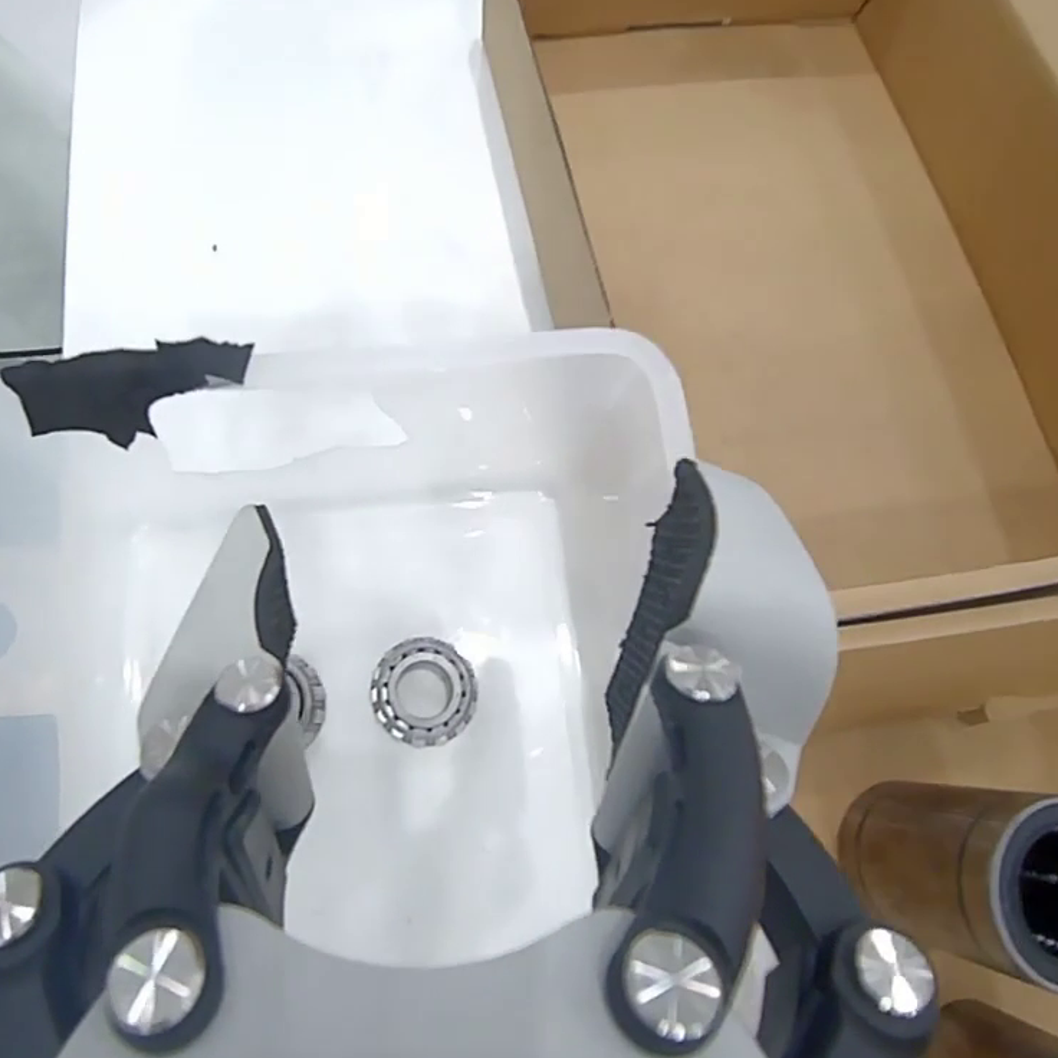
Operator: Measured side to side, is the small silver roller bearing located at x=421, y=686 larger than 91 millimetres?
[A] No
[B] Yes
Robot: [A]
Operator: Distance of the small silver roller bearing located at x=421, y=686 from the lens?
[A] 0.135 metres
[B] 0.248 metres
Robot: [B]
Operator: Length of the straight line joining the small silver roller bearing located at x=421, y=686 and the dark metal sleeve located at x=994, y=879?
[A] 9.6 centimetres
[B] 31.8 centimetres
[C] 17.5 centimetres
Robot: [C]
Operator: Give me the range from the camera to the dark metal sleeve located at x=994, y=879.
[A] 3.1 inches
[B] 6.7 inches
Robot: [B]
